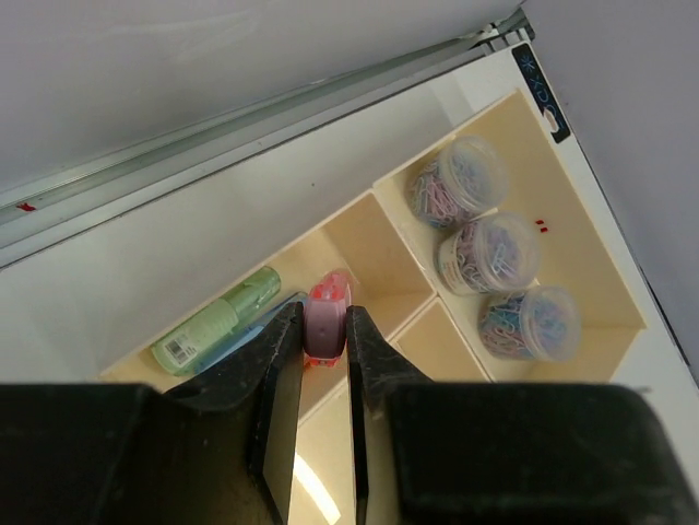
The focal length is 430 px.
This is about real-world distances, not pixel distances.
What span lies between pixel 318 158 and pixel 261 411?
268 millimetres

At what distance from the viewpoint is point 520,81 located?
44.2 centimetres

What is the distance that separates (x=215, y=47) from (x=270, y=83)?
89 mm

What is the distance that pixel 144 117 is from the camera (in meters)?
0.256

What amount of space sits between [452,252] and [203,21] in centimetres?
22.1

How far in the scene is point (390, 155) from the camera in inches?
13.69

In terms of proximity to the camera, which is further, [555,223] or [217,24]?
[555,223]

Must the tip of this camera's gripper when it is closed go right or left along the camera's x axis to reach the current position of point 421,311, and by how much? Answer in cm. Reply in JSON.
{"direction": "right", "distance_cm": 5.1}

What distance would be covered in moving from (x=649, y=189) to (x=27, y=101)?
56.7cm

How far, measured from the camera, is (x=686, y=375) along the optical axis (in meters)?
0.509

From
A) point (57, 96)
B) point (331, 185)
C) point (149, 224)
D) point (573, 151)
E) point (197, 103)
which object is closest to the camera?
point (57, 96)

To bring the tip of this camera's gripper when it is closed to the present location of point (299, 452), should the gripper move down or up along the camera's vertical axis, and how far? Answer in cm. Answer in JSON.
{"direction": "down", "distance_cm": 10.1}

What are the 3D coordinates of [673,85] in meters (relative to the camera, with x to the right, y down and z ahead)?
(0.325, -0.177, 0.416)

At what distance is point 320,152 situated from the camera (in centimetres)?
31.7

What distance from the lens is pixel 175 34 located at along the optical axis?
0.194 m

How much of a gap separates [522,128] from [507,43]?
0.617 ft

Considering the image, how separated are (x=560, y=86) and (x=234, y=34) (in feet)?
1.367

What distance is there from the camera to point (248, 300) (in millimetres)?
257

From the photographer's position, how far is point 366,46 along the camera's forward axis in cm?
34.4

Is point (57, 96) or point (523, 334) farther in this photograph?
point (523, 334)

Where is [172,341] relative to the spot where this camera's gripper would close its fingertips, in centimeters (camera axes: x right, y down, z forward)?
(-8.7, 2.4, 8.3)

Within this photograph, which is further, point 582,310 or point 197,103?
point 582,310

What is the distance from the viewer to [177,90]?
24.6 cm

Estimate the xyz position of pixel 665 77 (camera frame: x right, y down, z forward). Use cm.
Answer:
(31.8, -18.6, 41.6)

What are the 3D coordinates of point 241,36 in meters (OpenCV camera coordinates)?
(-0.053, -0.123, 0.227)

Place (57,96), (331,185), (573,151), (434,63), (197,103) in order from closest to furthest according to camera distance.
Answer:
(57,96) → (197,103) → (331,185) → (434,63) → (573,151)

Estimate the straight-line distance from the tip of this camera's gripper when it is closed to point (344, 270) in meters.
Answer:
0.156
